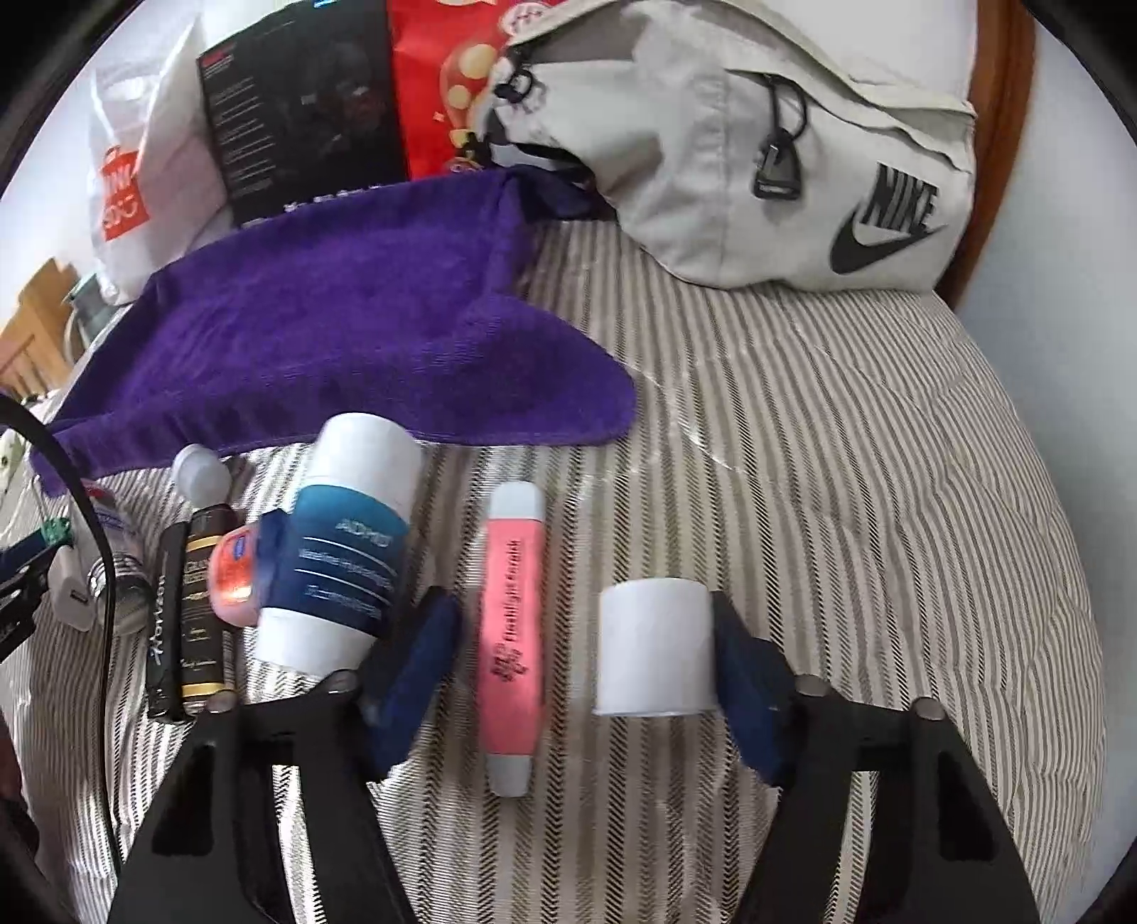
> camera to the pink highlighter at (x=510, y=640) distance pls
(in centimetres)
Roughly 11.0 cm.
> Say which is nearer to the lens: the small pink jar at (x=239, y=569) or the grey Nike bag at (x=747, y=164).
The small pink jar.
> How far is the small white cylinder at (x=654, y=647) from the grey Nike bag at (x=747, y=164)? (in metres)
Roughly 0.203 m.
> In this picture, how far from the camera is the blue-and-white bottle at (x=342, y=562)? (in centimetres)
Roughly 9.5 cm.
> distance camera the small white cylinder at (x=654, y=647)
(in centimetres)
Roughly 9.4 cm.
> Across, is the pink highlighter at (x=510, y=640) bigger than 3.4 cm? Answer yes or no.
No.
